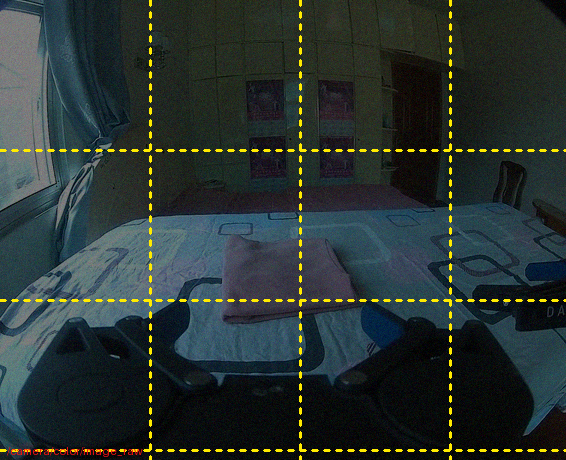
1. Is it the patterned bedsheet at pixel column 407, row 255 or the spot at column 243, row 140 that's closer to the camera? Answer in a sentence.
Comparing the patterned bedsheet at pixel column 407, row 255 with the spot at column 243, row 140, the nearer to the camera is the patterned bedsheet at pixel column 407, row 255.
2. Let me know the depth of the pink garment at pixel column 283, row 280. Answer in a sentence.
In camera coordinates, the pink garment at pixel column 283, row 280 has a depth of 0.49 m.
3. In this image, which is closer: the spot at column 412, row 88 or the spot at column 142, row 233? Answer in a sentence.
Comparing the spot at column 412, row 88 with the spot at column 142, row 233, the nearer to the camera is the spot at column 142, row 233.
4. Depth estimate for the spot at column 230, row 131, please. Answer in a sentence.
From the lens, the spot at column 230, row 131 is about 2.59 m away.
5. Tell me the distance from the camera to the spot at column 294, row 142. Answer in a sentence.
Seen from the camera, the spot at column 294, row 142 lies at a depth of 2.67 m.
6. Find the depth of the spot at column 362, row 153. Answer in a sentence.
By my estimate, the spot at column 362, row 153 is 2.74 m from the camera.
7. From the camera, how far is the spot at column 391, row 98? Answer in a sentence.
Looking through the camera, the spot at column 391, row 98 is about 2.82 m away.
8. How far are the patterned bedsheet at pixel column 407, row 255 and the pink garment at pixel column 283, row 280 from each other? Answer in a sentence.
Measured in 3D, the distance from the patterned bedsheet at pixel column 407, row 255 to the pink garment at pixel column 283, row 280 is 0.35 m.
